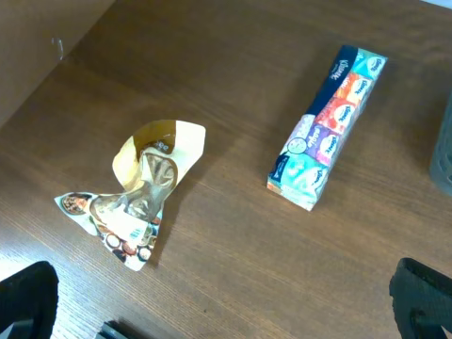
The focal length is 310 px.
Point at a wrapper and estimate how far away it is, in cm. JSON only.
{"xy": [120, 217], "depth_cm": 40.6}
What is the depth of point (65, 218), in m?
0.456
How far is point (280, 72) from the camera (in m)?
0.537
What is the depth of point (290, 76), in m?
0.532
